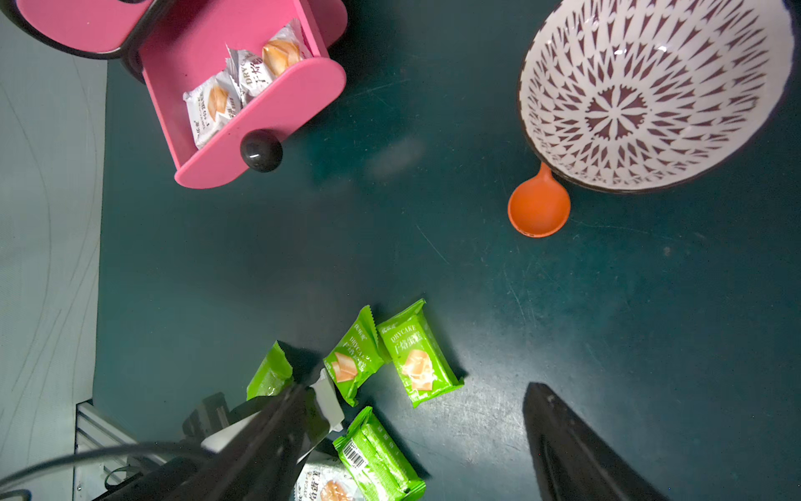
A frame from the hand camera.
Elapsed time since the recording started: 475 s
[request] Tell me how wide the orange scoop seen at <539, 208> is. Give it in millimetres.
[reply] 45
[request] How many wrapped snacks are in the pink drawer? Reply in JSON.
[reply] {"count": 3}
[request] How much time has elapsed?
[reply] 475 seconds
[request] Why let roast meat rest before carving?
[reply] Resting helps the meat keep its juices when it is cut.
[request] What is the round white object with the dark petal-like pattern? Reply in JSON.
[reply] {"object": "bowl"}
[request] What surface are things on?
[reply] A dark green tabletop
[request] What's the camera's distance to the patterned bowl seen at <650, 87> in millimetres?
[reply] 179
